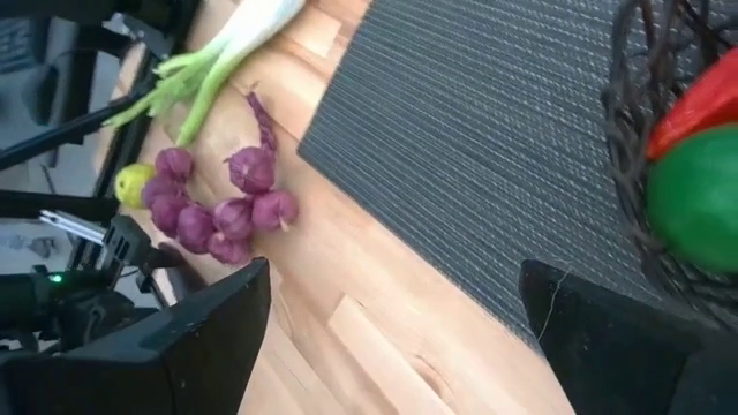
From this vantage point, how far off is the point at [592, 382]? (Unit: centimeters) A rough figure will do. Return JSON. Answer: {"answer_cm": 8}
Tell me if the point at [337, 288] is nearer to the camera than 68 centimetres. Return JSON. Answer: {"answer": true}
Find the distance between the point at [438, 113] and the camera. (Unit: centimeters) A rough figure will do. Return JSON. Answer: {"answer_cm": 33}
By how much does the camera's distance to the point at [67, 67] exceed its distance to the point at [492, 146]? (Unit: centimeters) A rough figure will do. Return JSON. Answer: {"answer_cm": 42}
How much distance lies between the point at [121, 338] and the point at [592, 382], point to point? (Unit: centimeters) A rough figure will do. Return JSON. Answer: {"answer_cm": 9}
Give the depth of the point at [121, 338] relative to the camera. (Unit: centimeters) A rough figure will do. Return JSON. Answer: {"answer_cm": 6}
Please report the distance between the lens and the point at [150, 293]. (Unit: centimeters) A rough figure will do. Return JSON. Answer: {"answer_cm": 60}
